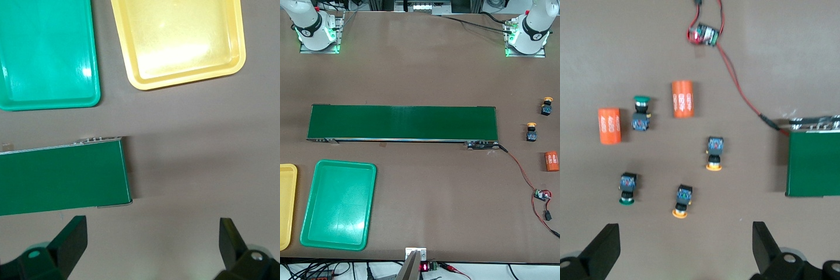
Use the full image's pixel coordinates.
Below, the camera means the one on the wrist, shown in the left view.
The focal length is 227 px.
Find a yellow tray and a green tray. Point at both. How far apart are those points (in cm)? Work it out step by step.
Yellow tray: pixel (177, 41), depth ≈ 51.0 cm
Green tray: pixel (41, 52), depth ≈ 52.0 cm
Difference across the image ≈ 31.6 cm
Depth difference = 52.0 - 51.0 = 1.0 cm
Distance = sqrt(difference across the image^2 + depth difference^2) = sqrt(31.6^2 + 1.0^2) = 31.6 cm
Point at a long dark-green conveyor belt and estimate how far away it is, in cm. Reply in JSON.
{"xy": [52, 181], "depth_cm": 51.1}
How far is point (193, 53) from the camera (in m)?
0.516
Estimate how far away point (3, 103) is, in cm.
52.9
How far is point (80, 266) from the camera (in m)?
0.642
